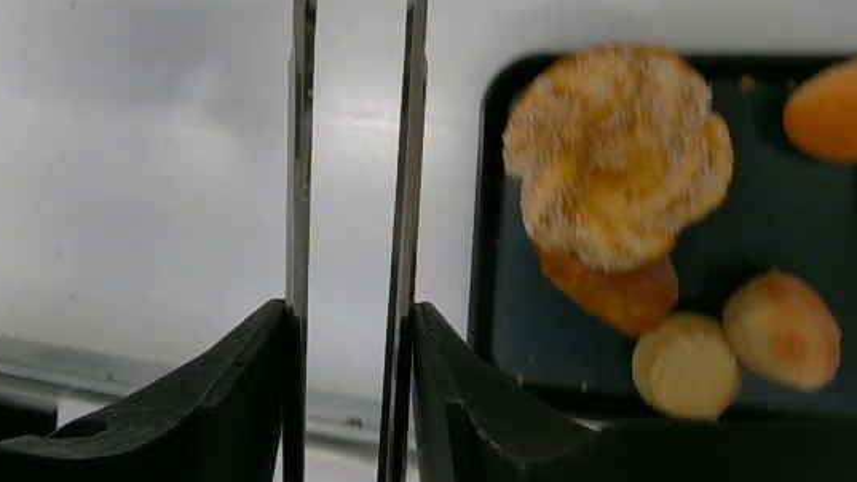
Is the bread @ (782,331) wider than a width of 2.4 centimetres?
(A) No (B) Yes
B
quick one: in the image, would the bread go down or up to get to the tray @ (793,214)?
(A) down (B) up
B
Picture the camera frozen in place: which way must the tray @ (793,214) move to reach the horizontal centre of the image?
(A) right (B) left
B
